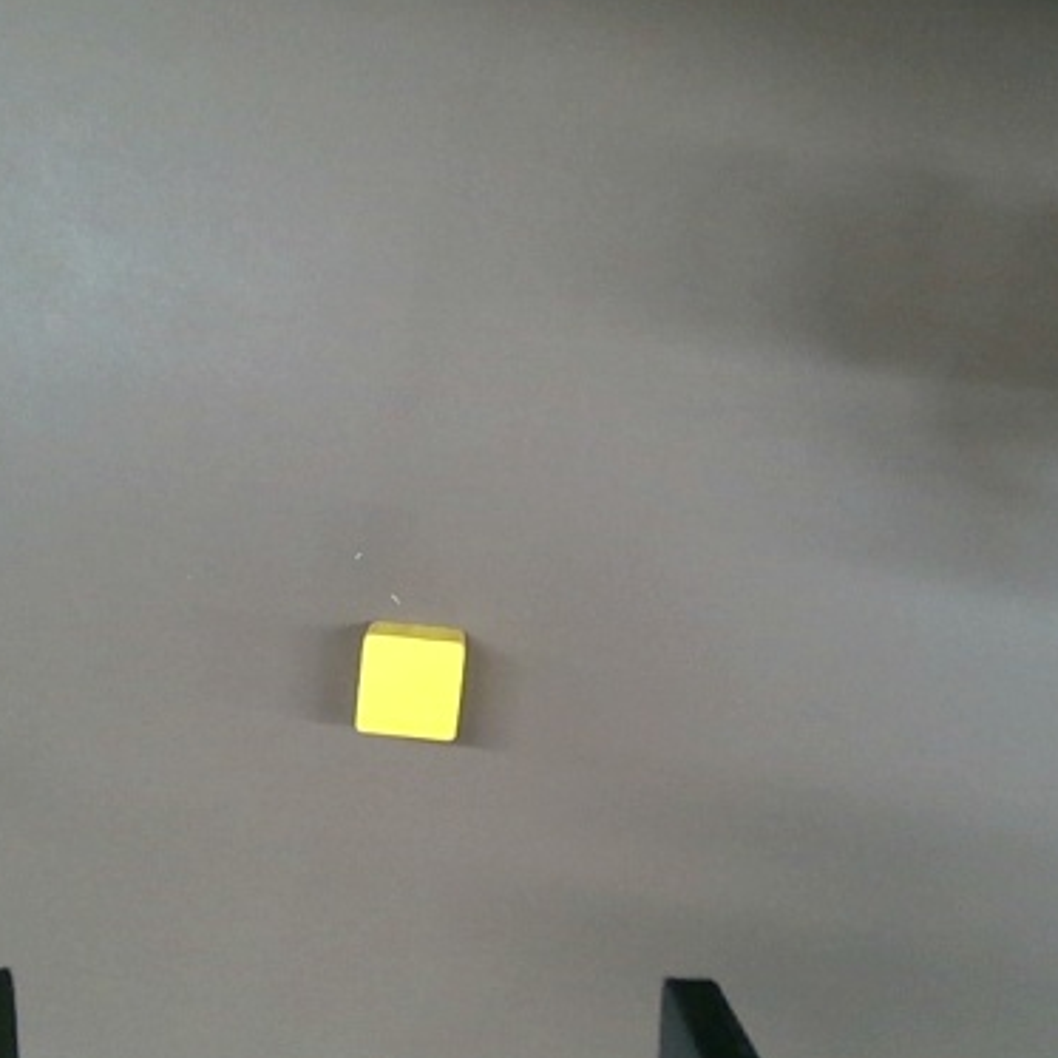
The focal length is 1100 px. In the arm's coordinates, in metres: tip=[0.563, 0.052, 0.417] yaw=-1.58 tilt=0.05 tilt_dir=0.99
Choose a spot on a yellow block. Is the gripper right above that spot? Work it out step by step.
Yellow block: pixel (409, 673)
Going straight down, the gripper lands at: (423, 659)
Gap right in the picture ≈ -0.007 m
Gap up in the picture ≈ -0.007 m
Picture right, in the arm's axes = (cos(yaw), sin(yaw)) = (cos(-1.58), sin(-1.58)) = (-0.009, -1.000)
Picture up, in the arm's axes = (-sin(yaw), cos(yaw)) = (1.000, -0.009)
Move = gap right × picture right + gap up × picture up = -0.007 × (-0.009, -1.000) + (-0.007) × (1.000, -0.009) = (-0.007, 0.007) m
New position = tip + move = (0.563, 0.052) + (-0.007, 0.007) = (0.556, 0.059) m
Distance to move = √((-0.007)² + 0.007²) = 0.010 m
Lined up (within 0.02 m)? 0.010 < 0.02, so yes
